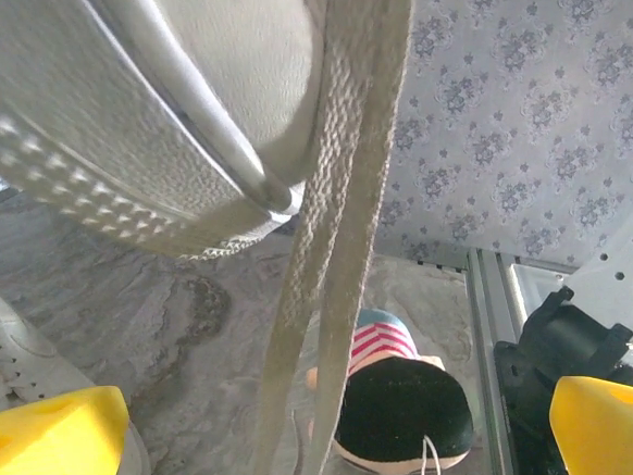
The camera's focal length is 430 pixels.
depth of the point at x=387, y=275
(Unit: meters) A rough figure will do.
around 0.59 meters
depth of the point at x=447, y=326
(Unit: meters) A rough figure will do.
around 0.52 meters
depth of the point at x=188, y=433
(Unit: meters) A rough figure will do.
around 0.37 meters
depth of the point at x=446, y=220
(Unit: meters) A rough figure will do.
around 0.67 meters
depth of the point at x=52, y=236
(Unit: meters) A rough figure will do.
around 0.60 meters
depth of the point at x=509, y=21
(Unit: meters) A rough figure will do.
around 0.52 meters
